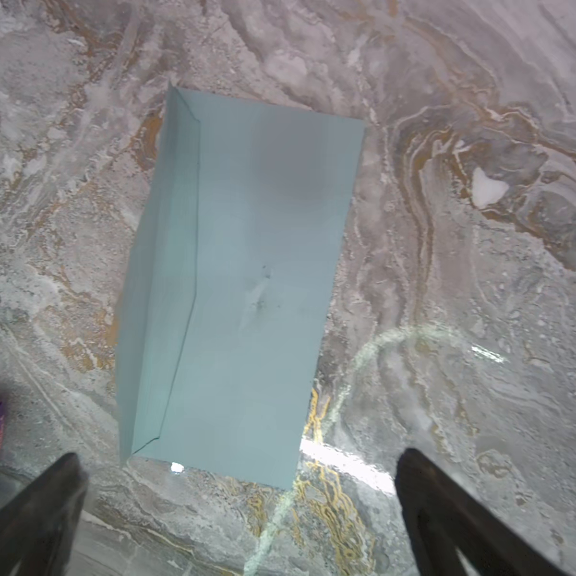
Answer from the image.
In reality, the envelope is 12.7 centimetres wide.
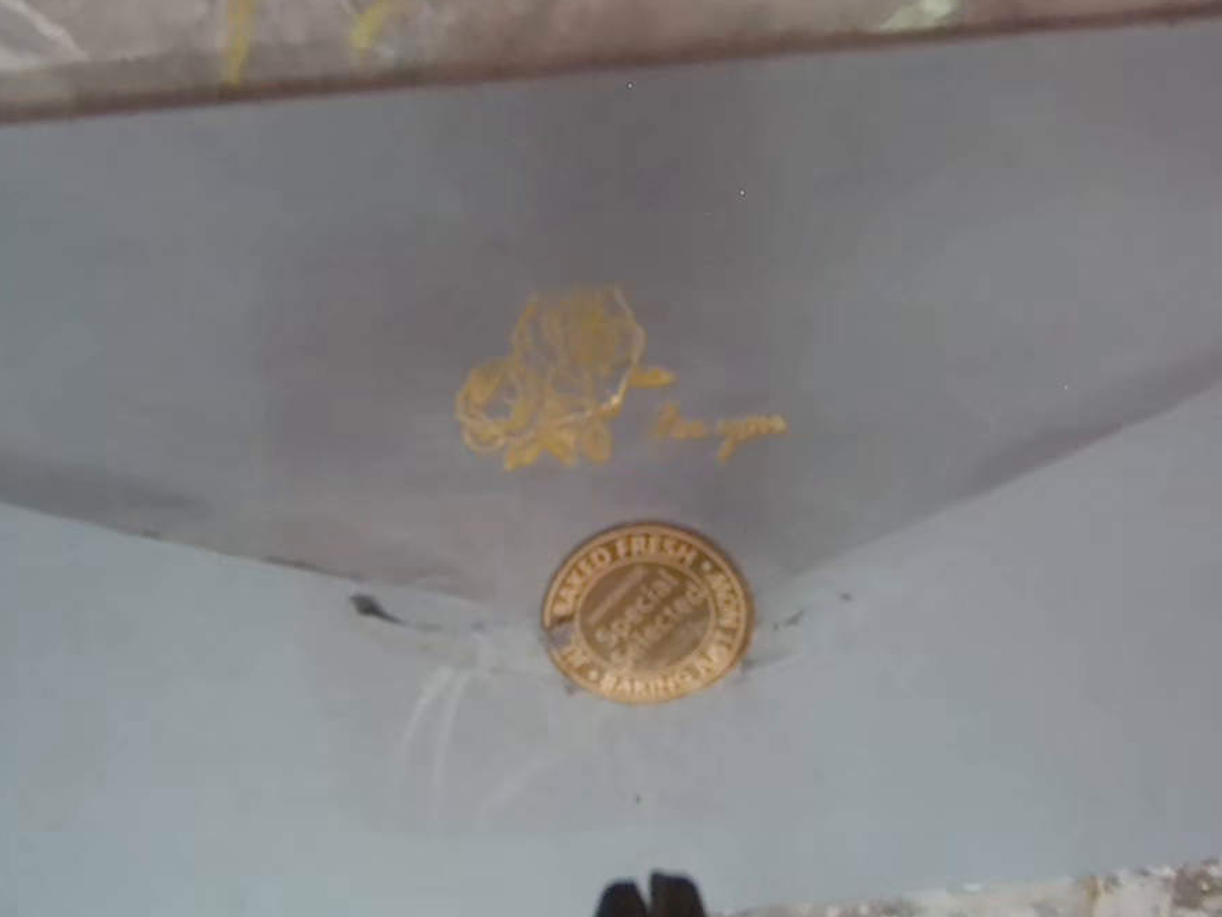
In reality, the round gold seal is 2.5 centimetres wide.
